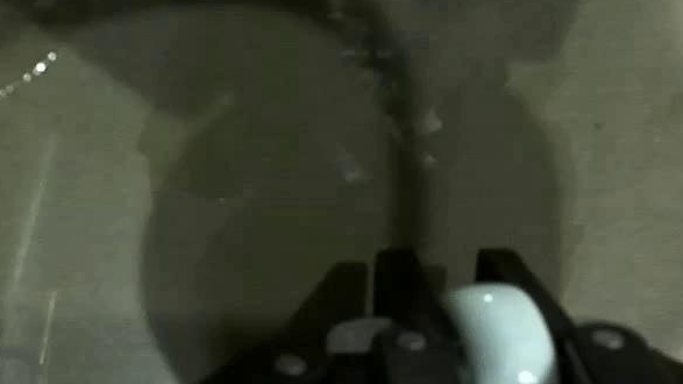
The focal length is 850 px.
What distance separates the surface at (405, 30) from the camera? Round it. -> about 0.17 metres
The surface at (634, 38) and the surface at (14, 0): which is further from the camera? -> the surface at (634, 38)
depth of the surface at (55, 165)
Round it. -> about 0.16 metres
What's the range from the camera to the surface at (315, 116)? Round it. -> about 0.17 metres
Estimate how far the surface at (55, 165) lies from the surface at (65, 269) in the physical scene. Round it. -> about 0.02 metres
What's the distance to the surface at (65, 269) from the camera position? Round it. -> about 0.17 metres
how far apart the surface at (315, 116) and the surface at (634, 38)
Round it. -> about 0.07 metres
